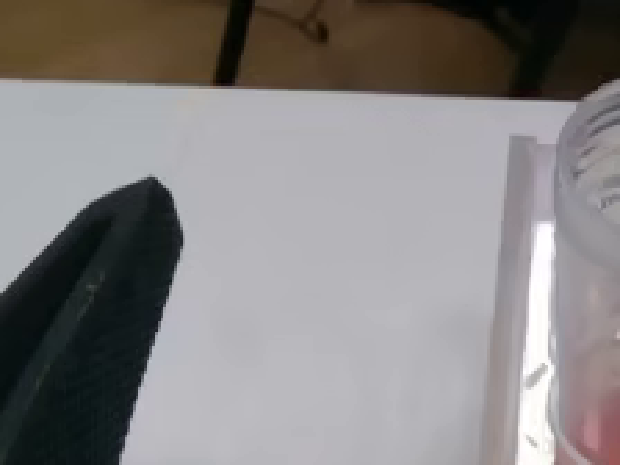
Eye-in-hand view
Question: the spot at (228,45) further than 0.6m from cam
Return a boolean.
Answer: True

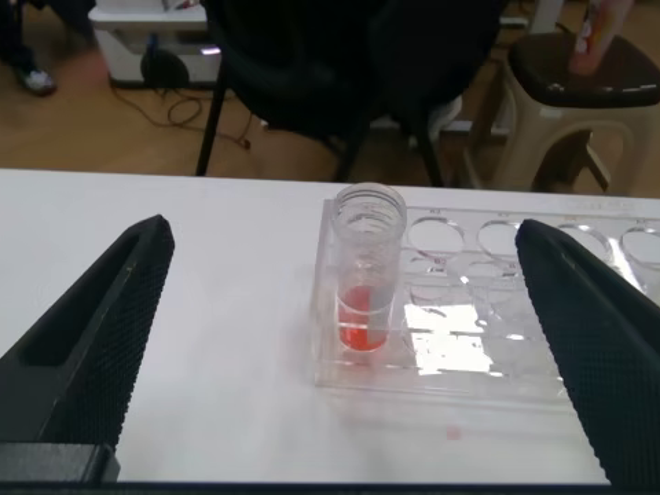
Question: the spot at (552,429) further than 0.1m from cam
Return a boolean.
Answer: True

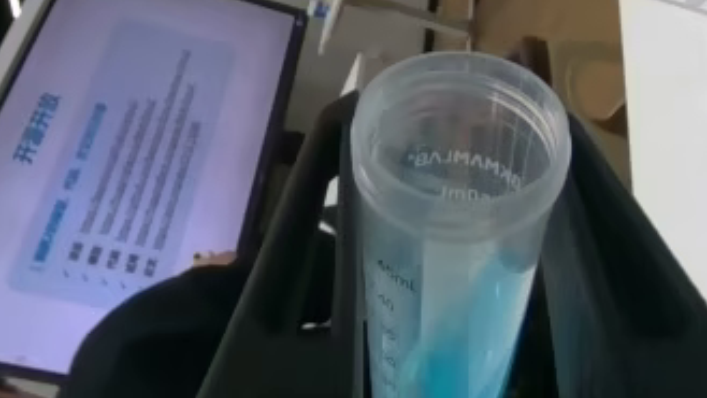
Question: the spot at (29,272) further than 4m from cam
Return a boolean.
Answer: False

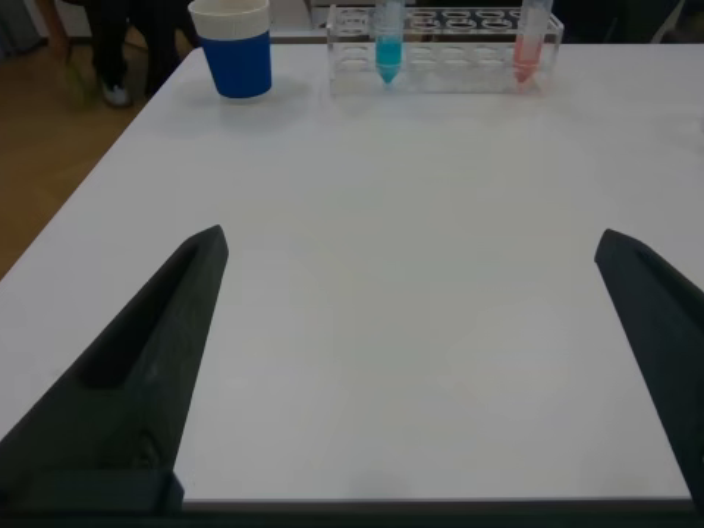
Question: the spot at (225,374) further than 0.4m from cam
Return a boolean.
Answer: False

